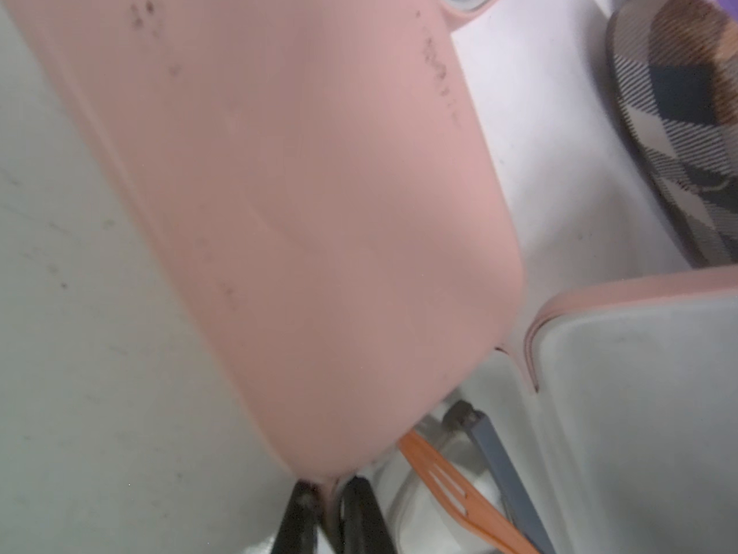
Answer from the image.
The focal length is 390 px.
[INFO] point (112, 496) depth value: 3.0 inches
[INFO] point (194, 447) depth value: 3.3 inches
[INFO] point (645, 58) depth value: 5.0 inches
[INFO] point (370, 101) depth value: 3.0 inches
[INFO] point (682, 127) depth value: 5.1 inches
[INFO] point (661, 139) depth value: 5.5 inches
